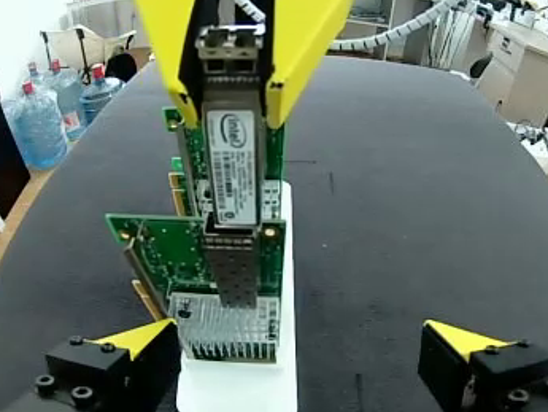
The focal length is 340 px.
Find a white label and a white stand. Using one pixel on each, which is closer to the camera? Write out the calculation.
White label: at (227, 128), depth ≈ 8.4 cm
White stand: at (231, 393), depth ≈ 19.2 cm
Depths: 8.4 < 19.2
Answer: white label
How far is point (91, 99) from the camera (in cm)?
133.1
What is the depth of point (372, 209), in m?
0.333
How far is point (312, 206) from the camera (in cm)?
33.0
